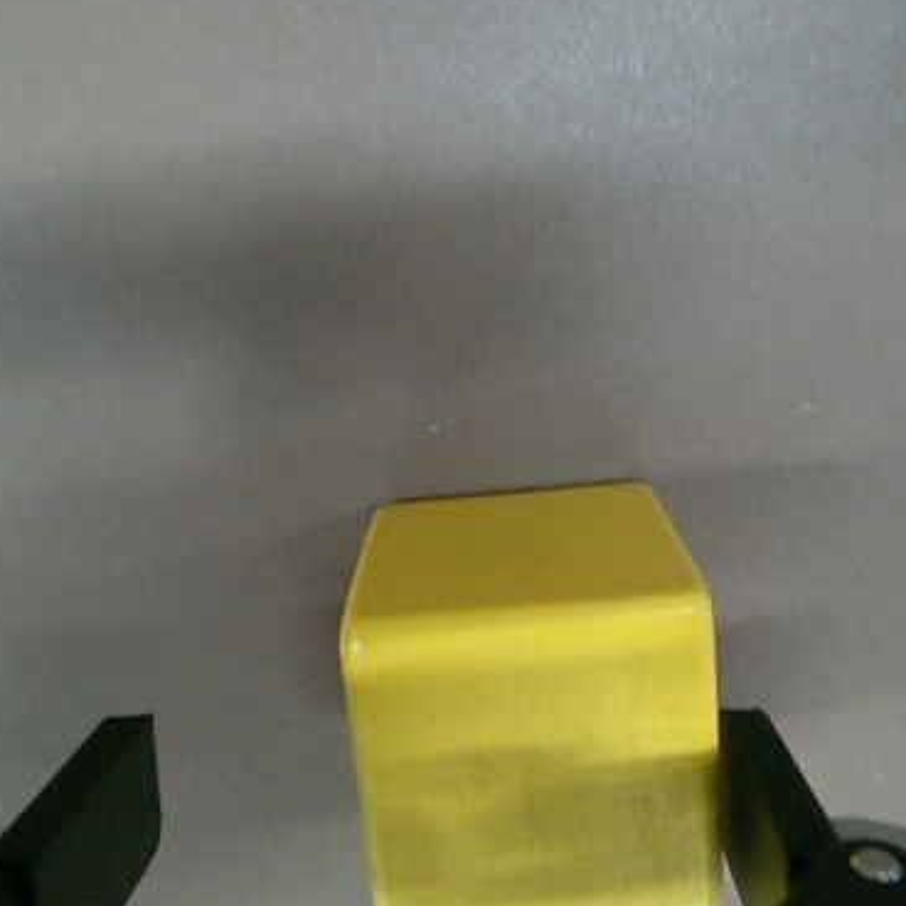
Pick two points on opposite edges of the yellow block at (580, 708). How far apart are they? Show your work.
Real size ≈ 4.9 cm
Endpoints: (353, 728), (716, 697)
Size in pixels = √((716 - 353)² + (728 - 697)²) = 364 px
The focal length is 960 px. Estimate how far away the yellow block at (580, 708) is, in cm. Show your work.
Distance from the camera = focal length · real size / size in pixels = 960 · 4.9 / 364 = 12.9 cm
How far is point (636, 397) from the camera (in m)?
0.165
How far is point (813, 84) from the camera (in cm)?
15.4
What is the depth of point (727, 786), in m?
0.137
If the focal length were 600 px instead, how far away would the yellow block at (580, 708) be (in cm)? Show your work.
Distance from the camera = focal length · real size / size in pixels = 600 · 4.9 / 364 = 8.1 cm
